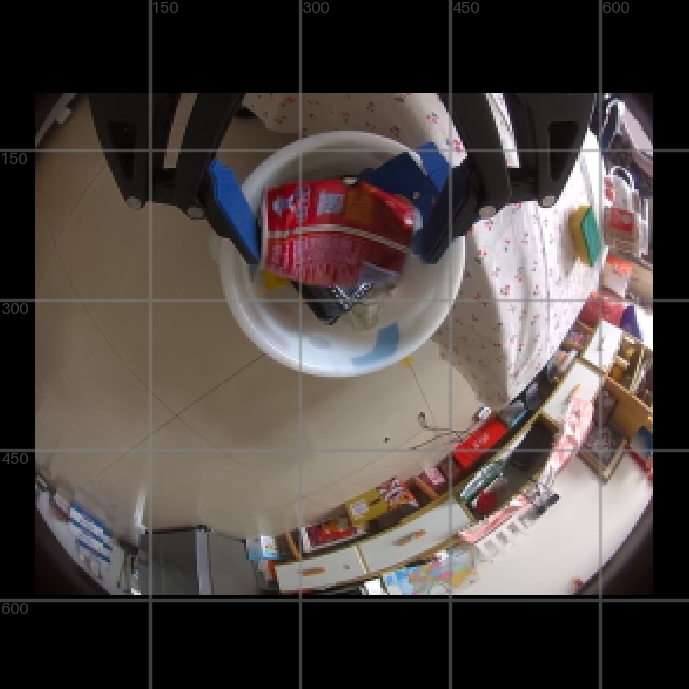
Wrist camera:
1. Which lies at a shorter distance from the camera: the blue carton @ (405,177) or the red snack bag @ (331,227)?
red snack bag
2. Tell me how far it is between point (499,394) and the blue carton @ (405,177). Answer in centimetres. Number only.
34.1
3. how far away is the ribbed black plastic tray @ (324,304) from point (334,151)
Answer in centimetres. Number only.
11.8
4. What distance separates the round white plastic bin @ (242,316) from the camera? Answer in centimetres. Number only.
15.2
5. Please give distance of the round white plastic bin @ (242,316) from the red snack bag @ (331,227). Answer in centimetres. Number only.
8.7
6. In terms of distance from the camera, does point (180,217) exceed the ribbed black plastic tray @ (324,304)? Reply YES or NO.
YES
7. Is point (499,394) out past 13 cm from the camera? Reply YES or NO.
YES
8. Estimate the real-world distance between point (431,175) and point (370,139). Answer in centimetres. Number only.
4.6
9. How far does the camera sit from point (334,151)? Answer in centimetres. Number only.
12.8
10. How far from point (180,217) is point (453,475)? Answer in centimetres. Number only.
132.7
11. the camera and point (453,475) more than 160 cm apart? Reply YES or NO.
NO
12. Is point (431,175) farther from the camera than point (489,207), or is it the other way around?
point (431,175)
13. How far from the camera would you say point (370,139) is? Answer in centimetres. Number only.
12.3
